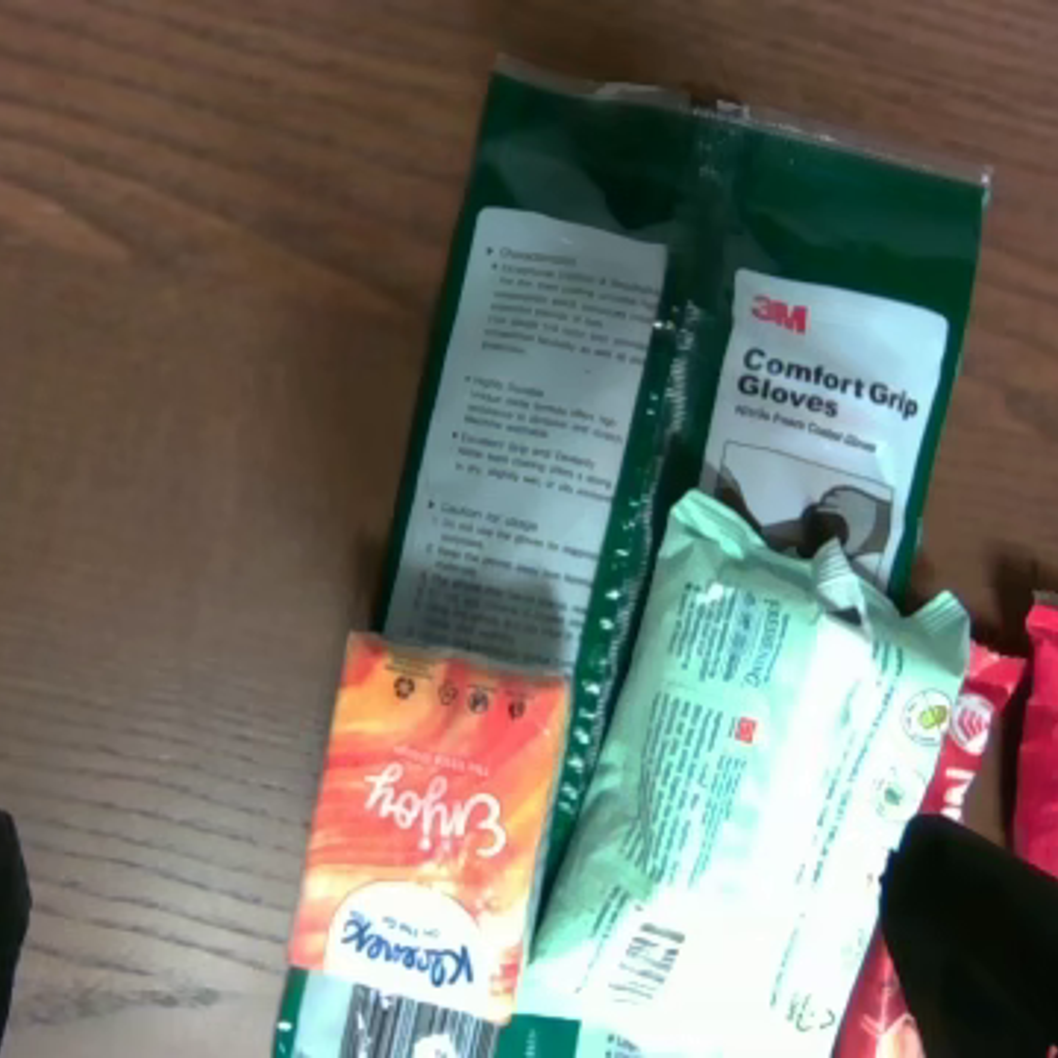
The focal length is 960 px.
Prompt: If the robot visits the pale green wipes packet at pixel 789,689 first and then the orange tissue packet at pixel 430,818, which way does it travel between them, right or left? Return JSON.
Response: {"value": "left"}

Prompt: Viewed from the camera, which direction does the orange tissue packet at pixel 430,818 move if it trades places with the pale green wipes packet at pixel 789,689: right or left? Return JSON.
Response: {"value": "right"}

